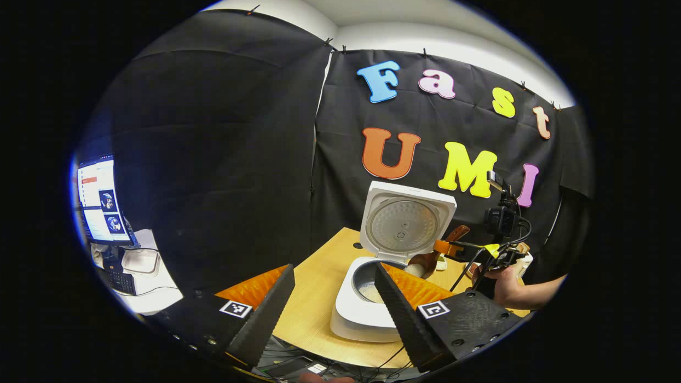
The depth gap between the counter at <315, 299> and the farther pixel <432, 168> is 0.428 m.
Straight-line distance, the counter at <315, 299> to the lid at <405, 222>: 0.353 m.
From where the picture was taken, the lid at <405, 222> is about 0.417 m away.
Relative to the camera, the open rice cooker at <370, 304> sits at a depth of 0.276 m.
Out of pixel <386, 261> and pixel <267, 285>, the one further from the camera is pixel <386, 261>.
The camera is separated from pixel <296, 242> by 1.033 m.
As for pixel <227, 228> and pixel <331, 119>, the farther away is pixel <331, 119>.
